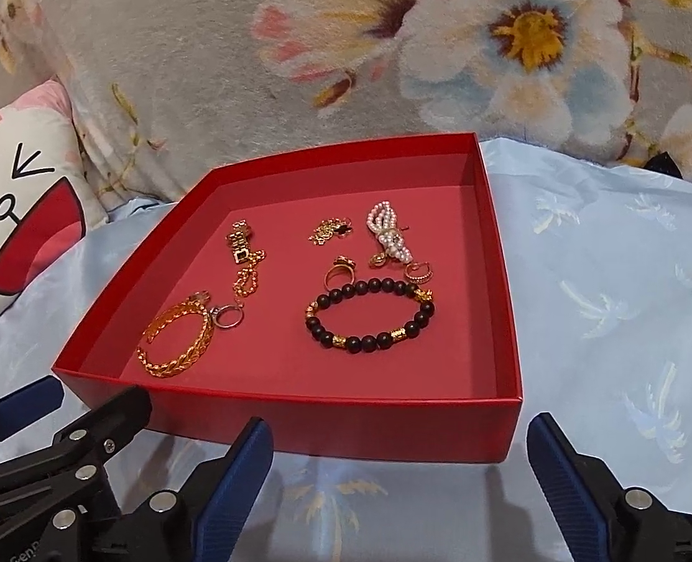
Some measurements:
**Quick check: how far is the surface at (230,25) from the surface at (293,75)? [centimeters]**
9 cm.

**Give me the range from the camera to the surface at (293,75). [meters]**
0.36 m.

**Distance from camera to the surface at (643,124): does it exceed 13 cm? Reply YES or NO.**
YES.

